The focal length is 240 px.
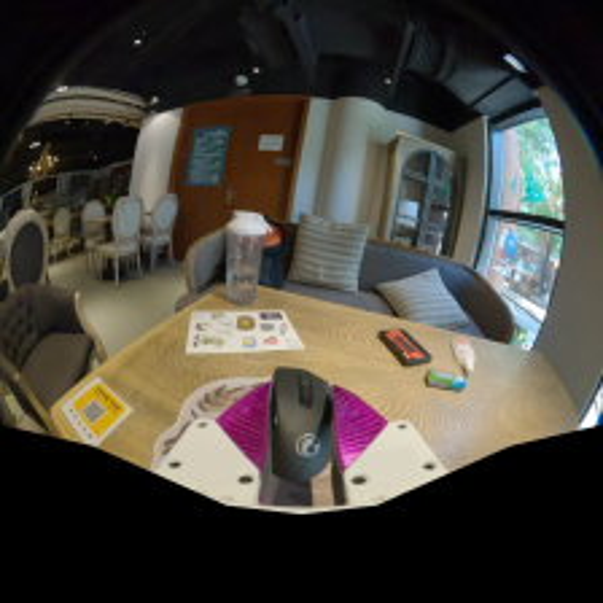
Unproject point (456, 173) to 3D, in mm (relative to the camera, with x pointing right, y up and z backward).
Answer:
(1654, 1361, -1824)

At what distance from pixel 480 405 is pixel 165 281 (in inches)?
118.74

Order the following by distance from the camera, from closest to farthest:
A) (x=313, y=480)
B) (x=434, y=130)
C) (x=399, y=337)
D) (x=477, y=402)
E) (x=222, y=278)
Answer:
(x=313, y=480)
(x=477, y=402)
(x=399, y=337)
(x=222, y=278)
(x=434, y=130)

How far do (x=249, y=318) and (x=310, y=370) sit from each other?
0.199 metres

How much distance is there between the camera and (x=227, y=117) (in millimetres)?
2278

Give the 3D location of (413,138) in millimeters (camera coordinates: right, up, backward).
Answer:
(1125, 1638, -1748)

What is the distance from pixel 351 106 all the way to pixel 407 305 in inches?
93.36

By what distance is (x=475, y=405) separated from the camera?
318mm

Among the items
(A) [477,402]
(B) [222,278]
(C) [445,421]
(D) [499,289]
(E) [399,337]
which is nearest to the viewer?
(C) [445,421]

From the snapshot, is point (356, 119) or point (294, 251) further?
point (356, 119)

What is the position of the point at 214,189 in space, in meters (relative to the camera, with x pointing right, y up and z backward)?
(-1.196, 1.508, -2.797)

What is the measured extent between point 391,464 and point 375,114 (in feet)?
10.139

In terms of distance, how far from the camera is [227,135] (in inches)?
95.24

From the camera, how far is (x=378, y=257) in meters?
1.436

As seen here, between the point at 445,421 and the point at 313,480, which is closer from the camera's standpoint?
the point at 313,480

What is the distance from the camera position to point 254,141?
244.3 centimetres

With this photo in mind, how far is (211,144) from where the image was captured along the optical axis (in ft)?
8.132

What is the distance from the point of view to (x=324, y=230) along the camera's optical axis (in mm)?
1397

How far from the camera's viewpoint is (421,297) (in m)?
1.214

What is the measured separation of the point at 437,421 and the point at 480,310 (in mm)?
1286

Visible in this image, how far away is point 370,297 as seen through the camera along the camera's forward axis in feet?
4.550

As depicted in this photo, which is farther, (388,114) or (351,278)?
(388,114)

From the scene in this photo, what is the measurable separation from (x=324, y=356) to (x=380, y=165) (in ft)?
8.686
